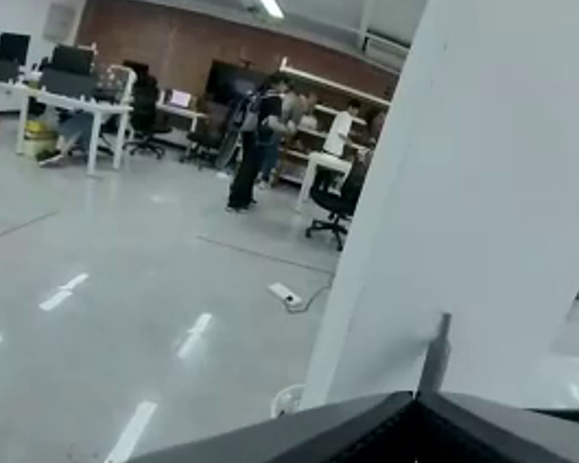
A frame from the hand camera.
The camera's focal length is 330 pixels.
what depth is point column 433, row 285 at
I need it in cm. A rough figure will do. 25 centimetres
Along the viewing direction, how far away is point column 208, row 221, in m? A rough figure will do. 3.31 metres
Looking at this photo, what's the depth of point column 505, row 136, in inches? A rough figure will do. 8 inches
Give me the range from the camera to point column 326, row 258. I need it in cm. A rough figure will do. 312 centimetres
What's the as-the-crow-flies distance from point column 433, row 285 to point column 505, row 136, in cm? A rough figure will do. 13 centimetres
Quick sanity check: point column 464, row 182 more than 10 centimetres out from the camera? yes
